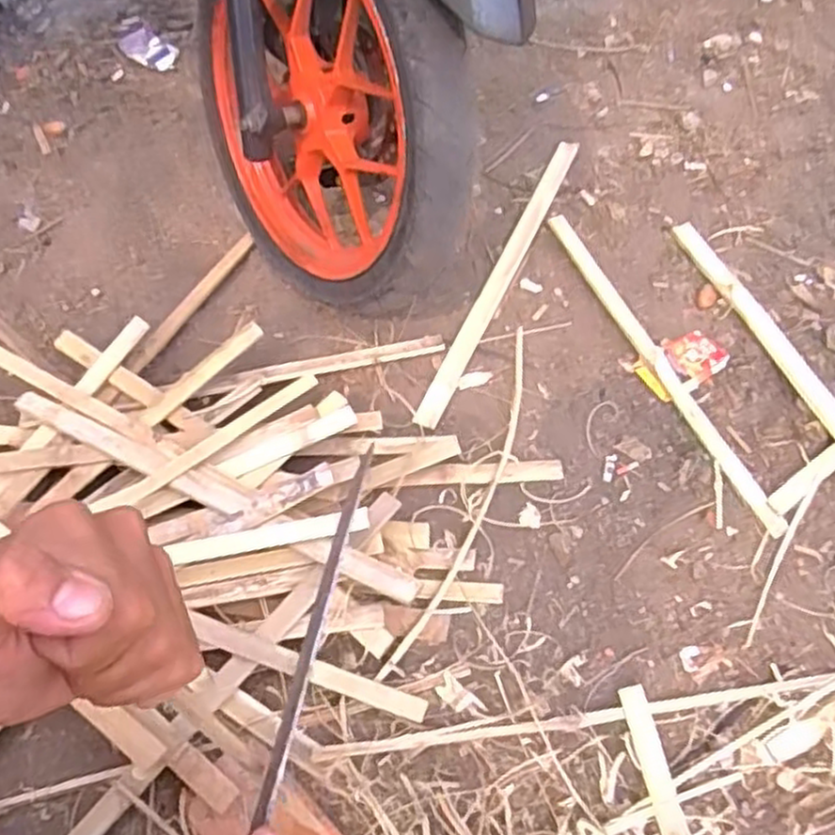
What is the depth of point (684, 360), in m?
0.93
